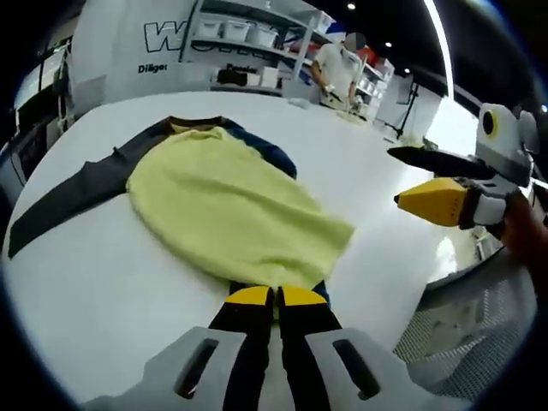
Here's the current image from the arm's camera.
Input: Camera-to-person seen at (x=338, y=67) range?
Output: 1.177 metres
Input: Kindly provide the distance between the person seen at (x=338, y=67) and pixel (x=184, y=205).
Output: 1.680 metres
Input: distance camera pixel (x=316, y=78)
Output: 1.265 metres
